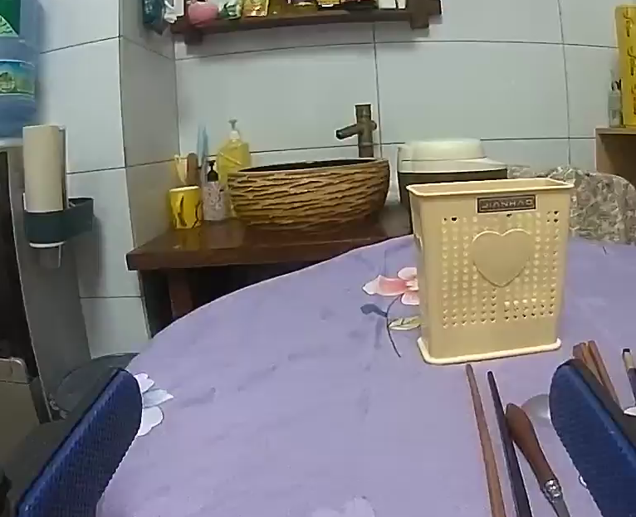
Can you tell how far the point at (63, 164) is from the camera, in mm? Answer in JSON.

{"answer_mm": 899}

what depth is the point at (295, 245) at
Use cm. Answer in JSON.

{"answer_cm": 102.7}

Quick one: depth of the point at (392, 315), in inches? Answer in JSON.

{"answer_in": 22.3}

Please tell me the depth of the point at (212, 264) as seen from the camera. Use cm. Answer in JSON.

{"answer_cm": 104.9}

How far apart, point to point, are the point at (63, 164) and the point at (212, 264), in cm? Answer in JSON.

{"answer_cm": 37.1}

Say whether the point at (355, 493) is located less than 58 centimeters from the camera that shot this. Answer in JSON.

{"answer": true}

